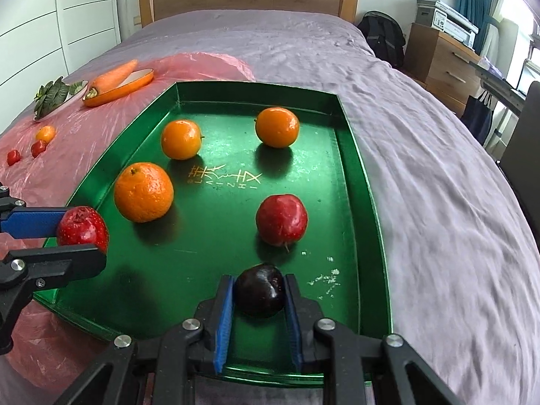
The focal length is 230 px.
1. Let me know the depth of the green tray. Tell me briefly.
6.3 inches.
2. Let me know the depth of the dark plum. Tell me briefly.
4.2 inches.
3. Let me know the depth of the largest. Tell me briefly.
5.3 inches.
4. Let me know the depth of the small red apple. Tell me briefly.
5.2 inches.
